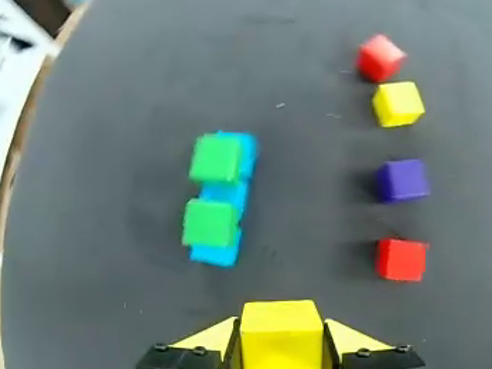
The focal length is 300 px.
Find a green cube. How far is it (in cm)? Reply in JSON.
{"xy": [208, 221], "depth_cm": 19.4}
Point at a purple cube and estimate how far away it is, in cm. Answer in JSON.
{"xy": [400, 178], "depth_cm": 22.0}
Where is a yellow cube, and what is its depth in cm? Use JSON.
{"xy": [397, 103], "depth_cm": 22.7}
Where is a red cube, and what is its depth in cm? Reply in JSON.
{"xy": [400, 259], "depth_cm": 21.2}
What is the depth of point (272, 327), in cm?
10.4
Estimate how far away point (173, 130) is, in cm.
26.6
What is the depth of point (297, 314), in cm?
11.4
